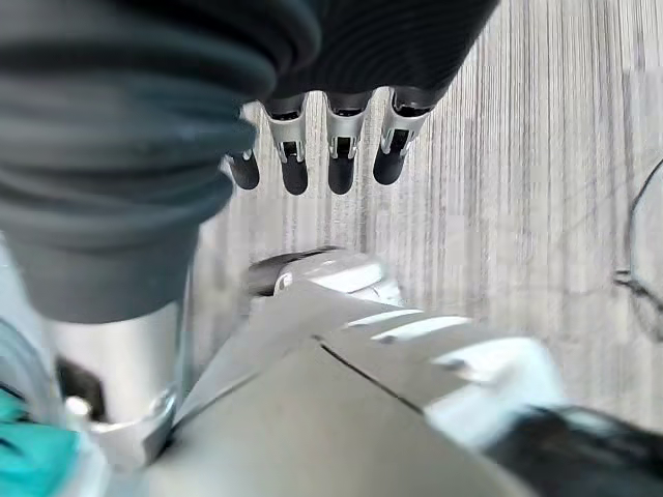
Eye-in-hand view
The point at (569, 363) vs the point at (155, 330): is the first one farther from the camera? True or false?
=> true
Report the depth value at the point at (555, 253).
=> about 50.7cm
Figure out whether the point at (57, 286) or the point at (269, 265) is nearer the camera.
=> the point at (57, 286)
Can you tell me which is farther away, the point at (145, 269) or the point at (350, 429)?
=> the point at (350, 429)
